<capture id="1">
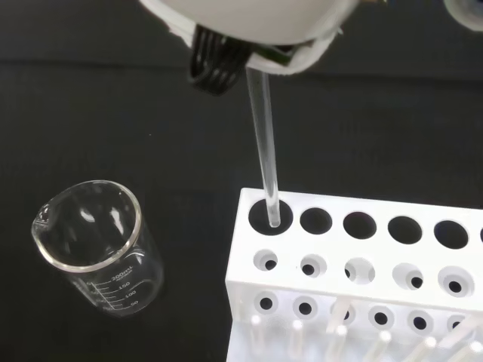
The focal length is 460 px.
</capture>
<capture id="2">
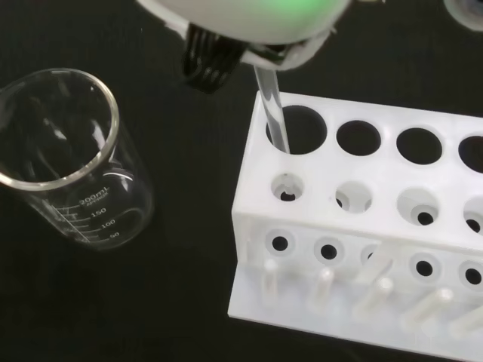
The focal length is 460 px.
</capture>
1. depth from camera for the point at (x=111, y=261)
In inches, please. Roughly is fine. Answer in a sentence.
The depth of the point at (x=111, y=261) is 12 inches.
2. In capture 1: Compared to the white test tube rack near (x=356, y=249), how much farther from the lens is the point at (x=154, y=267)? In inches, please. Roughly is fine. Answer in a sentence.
Behind the white test tube rack near (x=356, y=249), at a greater camera distance, sits the point at (x=154, y=267), by 2 inches.
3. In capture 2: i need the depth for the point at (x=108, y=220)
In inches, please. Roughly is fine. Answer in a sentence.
Along the camera's viewing axis, the point at (x=108, y=220) is 10 inches out.
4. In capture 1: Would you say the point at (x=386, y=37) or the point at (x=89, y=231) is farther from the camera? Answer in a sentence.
Checking the point at (x=386, y=37) against the point at (x=89, y=231), the farther from the camera turns out to be the point at (x=386, y=37).
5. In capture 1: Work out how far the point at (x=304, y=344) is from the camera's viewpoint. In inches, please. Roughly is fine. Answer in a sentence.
Seen from the camera, the point at (x=304, y=344) lies at a depth of 14 inches.
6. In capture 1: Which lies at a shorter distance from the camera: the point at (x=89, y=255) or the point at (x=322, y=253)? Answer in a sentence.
Measured from the camera, the closer of the point at (x=89, y=255) and the point at (x=322, y=253) is the point at (x=322, y=253).
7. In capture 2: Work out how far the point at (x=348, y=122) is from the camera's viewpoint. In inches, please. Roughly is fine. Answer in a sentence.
The camera is separated from the point at (x=348, y=122) by 9 inches.
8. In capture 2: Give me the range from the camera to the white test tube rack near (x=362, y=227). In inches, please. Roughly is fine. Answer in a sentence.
The white test tube rack near (x=362, y=227) appears at a camera distance of 8 inches.
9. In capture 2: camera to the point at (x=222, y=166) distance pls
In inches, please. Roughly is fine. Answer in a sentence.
From where the picture was taken, the point at (x=222, y=166) is about 13 inches away.
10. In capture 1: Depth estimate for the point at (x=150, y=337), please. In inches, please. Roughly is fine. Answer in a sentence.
Measured from the camera, the point at (x=150, y=337) is 14 inches away.
